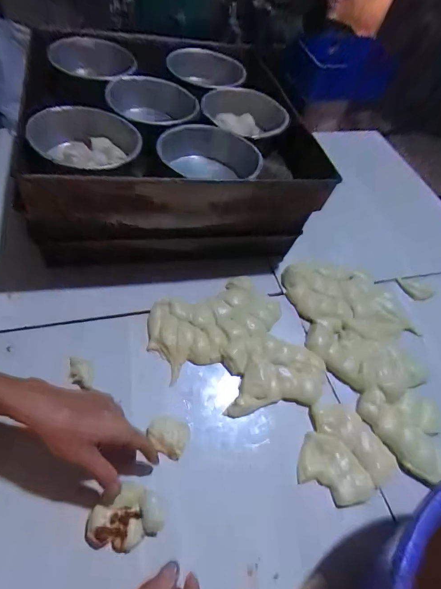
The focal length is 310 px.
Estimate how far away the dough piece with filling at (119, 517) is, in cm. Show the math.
Edges: (86, 519), (163, 519)
Actual span ≈ 8.7 cm
Span in pixels = 163 - 86 = 77 px
Depth = focal length · actual span / span in pixels = 310 · 8.7 / 77 = 35.0 cm
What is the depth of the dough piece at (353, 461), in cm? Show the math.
Edges: (345, 405), (345, 507)
Actual span ≈ 13.8 cm
Span in pixels = 507 - 405 = 102 px
Depth = focal length · actual span / span in pixels = 310 · 13.8 / 102 = 41.9 cm
